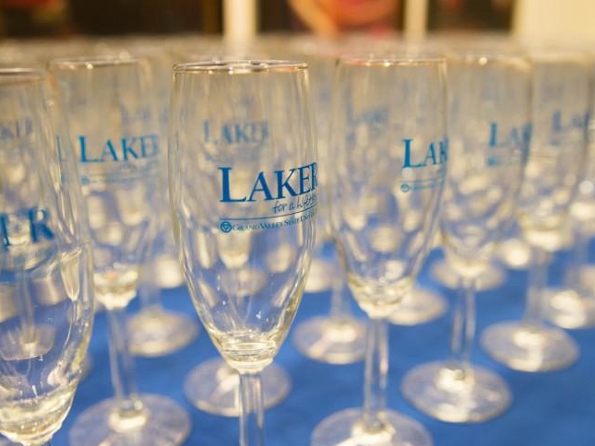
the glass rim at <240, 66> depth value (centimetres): 31.0
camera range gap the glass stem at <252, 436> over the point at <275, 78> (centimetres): 5.8
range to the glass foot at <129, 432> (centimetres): 42.2
